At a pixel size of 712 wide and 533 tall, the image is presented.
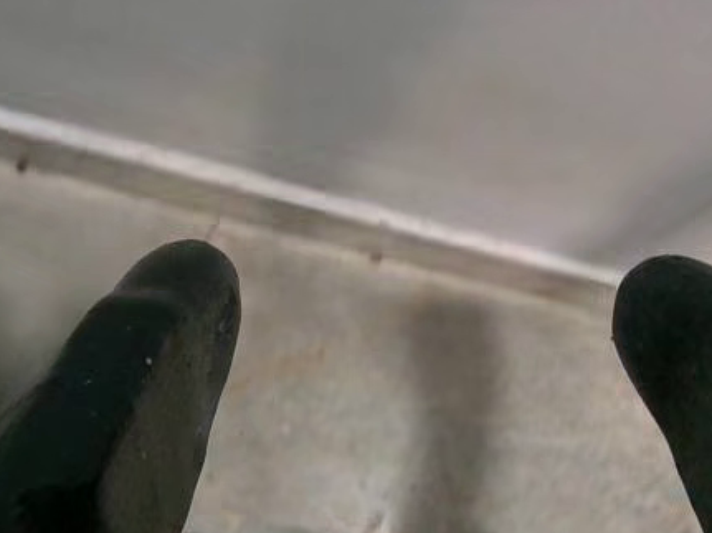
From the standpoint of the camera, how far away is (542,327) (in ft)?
2.513

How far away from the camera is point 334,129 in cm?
53.6

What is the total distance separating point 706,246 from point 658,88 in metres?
0.248

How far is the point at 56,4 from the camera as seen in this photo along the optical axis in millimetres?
448

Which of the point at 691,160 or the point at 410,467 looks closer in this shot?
the point at 691,160

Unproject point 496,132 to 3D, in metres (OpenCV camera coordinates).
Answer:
(0.105, -0.099, 0.489)

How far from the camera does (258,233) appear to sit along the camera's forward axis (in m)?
0.735

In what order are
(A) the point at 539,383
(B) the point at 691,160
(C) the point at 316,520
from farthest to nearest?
(A) the point at 539,383, (C) the point at 316,520, (B) the point at 691,160

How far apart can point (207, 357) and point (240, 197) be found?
1.978ft

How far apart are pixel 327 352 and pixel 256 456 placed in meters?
0.124

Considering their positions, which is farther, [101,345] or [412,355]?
[412,355]

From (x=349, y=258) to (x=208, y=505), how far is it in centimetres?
28.6

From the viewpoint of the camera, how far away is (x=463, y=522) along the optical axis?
0.694 metres

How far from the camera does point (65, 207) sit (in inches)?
27.90

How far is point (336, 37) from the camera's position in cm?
42.1

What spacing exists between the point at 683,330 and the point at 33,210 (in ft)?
2.383

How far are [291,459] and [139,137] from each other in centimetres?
34.5

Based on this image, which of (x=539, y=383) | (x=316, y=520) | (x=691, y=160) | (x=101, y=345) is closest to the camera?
(x=101, y=345)

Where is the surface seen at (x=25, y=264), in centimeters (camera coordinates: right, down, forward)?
(-33.2, -0.2, 68.7)

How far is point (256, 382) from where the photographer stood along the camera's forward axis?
693 millimetres

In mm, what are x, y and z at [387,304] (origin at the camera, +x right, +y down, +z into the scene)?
(36, 41, 740)

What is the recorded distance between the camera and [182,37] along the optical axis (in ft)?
1.493
